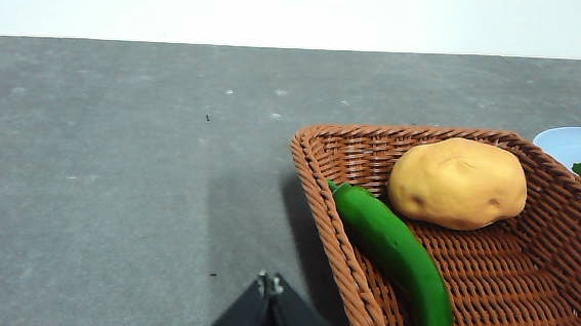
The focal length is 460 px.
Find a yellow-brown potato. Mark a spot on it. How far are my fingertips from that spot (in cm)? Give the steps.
Where the fingertips would meet: pixel (269, 289), depth ≈ 13.3 cm
Yellow-brown potato: pixel (454, 184), depth ≈ 31.1 cm
Ahead = object depth - fingertip depth = 31.1 - 13.3 = 17.8 cm
Right of the fingertips ≈ 12.3 cm
Down from the fingertips ≈ -3.5 cm
Distance = √(ahead² + right² + down²) = √(17.8² + 12.3² + (-3.5)²) = 21.9 cm
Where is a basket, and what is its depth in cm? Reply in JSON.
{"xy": [515, 274], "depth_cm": 31.2}
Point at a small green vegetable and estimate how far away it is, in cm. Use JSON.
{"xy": [381, 233], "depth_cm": 29.3}
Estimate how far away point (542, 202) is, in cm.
33.5
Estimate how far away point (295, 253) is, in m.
0.33
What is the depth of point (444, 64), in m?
0.75
